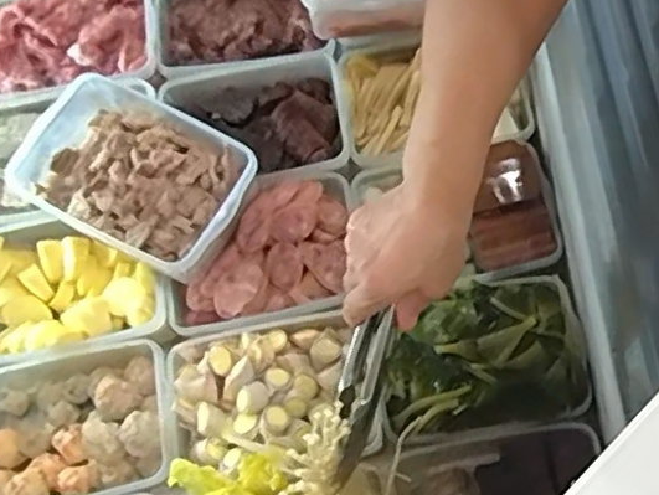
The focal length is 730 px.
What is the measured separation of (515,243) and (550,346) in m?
0.097

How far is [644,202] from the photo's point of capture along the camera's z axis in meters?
0.463

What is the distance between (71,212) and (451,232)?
1.143 ft

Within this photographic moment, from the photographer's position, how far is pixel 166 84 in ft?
2.487

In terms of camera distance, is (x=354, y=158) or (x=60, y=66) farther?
(x=60, y=66)

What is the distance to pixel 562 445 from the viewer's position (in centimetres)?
57.1

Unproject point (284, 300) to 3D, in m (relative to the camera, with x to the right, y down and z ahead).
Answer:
(-0.037, 0.050, 0.661)

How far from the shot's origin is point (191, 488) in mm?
566

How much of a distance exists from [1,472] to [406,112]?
19.07 inches

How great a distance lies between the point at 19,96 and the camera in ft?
2.541

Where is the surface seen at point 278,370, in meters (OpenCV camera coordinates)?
(-0.040, 0.104, 0.614)

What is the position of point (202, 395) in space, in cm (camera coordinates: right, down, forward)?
(-10.3, 12.5, 62.0)

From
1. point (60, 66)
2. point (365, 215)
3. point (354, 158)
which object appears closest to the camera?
point (365, 215)

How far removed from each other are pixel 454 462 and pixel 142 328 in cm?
29.6

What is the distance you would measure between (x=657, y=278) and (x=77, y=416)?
0.509m

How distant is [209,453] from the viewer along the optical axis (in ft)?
1.979

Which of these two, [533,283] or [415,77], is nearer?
[533,283]

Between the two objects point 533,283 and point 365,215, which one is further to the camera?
point 533,283

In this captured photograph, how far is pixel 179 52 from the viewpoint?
817mm

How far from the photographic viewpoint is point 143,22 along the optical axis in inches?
31.22

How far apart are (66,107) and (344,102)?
9.71 inches

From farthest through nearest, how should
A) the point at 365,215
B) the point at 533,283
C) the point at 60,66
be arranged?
the point at 60,66 > the point at 533,283 > the point at 365,215

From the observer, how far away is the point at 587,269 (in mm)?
565
